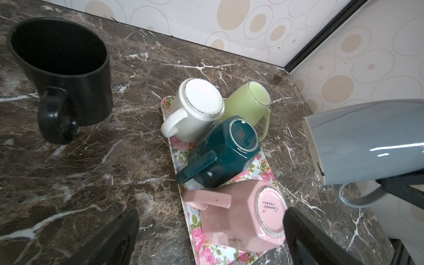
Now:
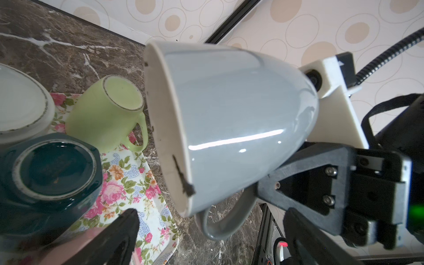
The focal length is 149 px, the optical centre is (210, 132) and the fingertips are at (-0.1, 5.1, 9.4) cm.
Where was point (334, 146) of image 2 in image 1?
out of view
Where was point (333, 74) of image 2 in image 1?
out of view
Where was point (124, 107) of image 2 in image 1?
[261, 103]
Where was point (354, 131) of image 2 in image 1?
out of view
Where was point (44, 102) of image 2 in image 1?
[221, 99]
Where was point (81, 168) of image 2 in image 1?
[251, 137]
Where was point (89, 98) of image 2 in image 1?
[239, 97]
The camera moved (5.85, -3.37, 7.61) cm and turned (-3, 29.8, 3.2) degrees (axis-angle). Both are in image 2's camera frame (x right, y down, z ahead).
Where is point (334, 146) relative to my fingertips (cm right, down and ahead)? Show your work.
Match in image 1: out of view, so can't triangulate
Depth ≈ 11.9 cm
Right of the camera ≈ 10.0 cm
Down from the camera ≈ 1.0 cm
Offset = (right, down, depth) − fingertips = (10.0, 1.0, 11.9) − (-0.1, 5.1, 9.4) = (10.1, -4.1, 2.5) cm
Is that point where the fingertips would close? no
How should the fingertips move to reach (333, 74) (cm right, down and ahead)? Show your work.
Match in image 1: out of view, so can't triangulate
Depth ≈ 12.6 cm
Right of the camera ≈ 10.5 cm
Down from the camera ≈ -4.6 cm
Offset = (right, down, depth) − fingertips = (10.5, -4.6, 12.6) − (-0.1, 5.1, 9.4) = (10.6, -9.7, 3.2) cm
Is that point where the fingertips would close? no
